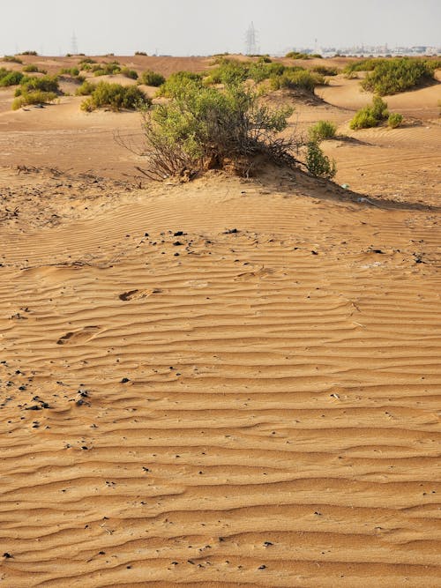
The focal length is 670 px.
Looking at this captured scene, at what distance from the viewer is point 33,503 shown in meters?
3.49

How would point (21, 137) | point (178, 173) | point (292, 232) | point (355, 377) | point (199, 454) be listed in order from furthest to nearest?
point (21, 137) > point (178, 173) > point (292, 232) > point (355, 377) > point (199, 454)

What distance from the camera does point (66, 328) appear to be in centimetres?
557

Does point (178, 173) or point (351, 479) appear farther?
point (178, 173)

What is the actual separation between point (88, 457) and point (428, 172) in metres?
10.9

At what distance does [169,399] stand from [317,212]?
4.64m

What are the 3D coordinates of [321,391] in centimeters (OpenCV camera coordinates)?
(67, 65, 441)

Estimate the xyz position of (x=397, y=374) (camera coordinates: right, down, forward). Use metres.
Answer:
(1.23, 0.56, 4.64)

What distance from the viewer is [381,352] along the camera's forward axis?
16.2ft

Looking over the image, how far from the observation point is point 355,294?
5.94 metres

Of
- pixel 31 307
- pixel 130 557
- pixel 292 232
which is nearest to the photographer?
pixel 130 557

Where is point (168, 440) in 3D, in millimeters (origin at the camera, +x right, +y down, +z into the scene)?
(-305, 865, 3949)

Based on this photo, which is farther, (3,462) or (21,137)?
(21,137)

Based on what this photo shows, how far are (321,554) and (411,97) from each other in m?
26.8

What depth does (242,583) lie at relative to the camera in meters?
2.88

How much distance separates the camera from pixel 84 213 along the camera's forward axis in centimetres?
959

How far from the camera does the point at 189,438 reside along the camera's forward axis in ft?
13.0

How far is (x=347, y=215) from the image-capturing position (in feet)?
27.7

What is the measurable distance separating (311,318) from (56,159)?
10.5m

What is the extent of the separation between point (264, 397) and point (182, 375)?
0.63 metres

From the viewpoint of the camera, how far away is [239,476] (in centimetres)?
360

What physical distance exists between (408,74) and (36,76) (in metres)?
18.8

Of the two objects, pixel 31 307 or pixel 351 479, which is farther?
pixel 31 307
